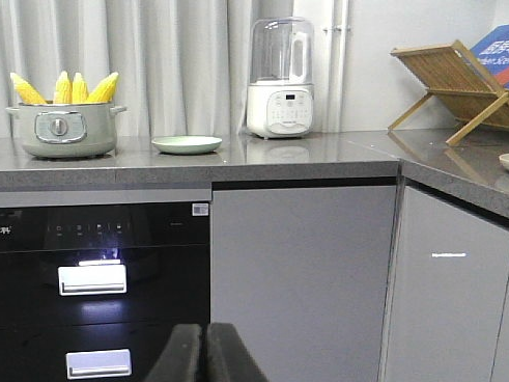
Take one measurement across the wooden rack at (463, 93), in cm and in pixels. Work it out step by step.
Physical size ≈ 23.8 cm
Opposite edges: (463, 44), (463, 138)
Size in pixels = 138 - 44 = 94 px
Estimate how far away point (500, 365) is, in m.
0.897
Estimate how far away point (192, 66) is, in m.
1.728
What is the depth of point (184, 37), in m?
1.687
